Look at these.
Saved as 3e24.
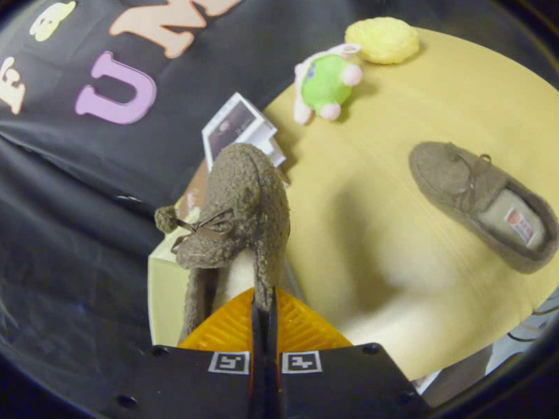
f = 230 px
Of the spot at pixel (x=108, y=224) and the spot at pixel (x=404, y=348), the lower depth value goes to the spot at pixel (x=404, y=348).
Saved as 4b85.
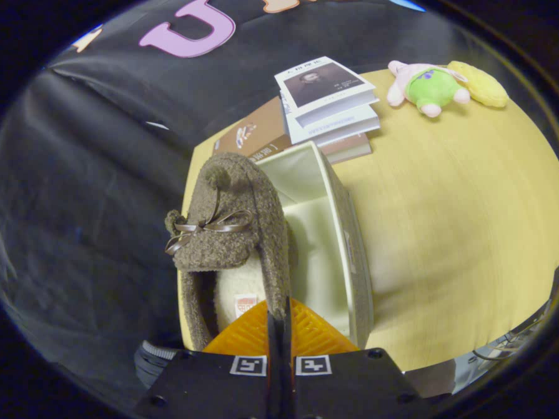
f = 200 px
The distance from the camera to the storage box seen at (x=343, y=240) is 16.5 centimetres.
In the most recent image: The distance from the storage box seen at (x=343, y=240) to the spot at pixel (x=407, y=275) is 18.1 centimetres.
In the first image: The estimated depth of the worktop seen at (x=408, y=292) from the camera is 23.8 centimetres.
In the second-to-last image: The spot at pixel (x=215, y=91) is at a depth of 73.0 centimetres.
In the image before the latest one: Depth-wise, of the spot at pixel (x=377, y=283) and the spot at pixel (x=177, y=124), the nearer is the spot at pixel (x=377, y=283).
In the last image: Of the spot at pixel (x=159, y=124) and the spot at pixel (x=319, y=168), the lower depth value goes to the spot at pixel (x=319, y=168).
